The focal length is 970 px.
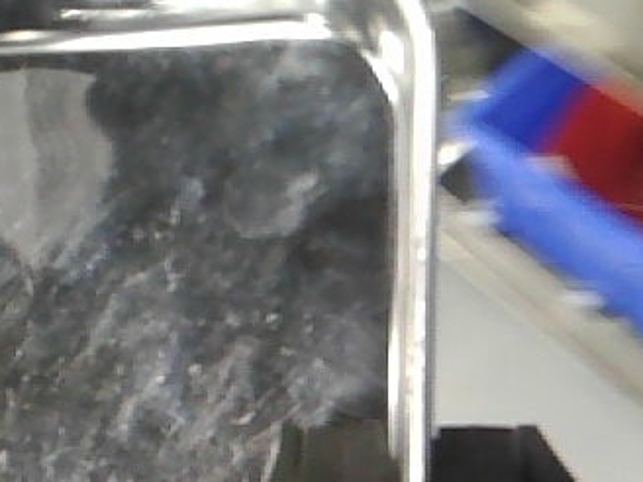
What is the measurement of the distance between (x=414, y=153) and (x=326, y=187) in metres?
0.032

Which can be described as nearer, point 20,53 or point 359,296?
point 359,296

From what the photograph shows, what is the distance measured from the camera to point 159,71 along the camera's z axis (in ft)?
0.676

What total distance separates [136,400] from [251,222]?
3.9 cm

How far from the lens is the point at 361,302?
0.184 meters

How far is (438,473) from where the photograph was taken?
0.105 metres

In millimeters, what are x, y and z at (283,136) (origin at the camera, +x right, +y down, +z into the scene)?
(-7, -21, 190)

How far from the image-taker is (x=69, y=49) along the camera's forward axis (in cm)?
21.7

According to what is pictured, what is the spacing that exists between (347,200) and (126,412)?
0.057 metres

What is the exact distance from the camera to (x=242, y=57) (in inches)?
7.86

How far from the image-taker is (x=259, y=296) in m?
0.181

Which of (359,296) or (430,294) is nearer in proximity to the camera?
(430,294)

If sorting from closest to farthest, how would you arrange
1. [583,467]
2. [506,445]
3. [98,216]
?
[506,445] → [98,216] → [583,467]

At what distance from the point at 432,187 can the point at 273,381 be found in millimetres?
49

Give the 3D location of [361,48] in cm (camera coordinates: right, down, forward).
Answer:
(0.8, -3.9, 19.5)

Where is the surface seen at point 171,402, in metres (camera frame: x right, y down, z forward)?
(-0.027, 0.029, 0.179)

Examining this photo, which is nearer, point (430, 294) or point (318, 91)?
point (430, 294)

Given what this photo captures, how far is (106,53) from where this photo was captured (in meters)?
0.214

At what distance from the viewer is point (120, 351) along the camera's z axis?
0.618 feet

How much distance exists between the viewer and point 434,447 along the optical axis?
109 mm

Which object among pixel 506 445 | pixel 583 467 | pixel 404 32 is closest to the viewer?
pixel 506 445
